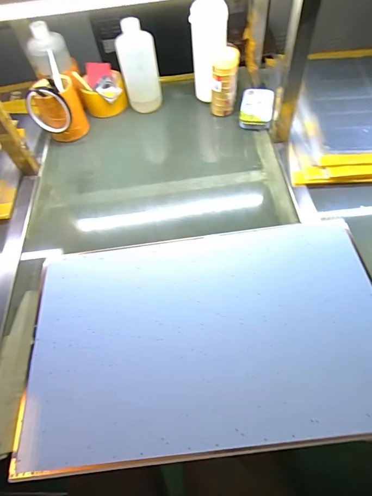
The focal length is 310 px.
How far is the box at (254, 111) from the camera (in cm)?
64.7
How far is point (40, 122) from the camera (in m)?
0.596
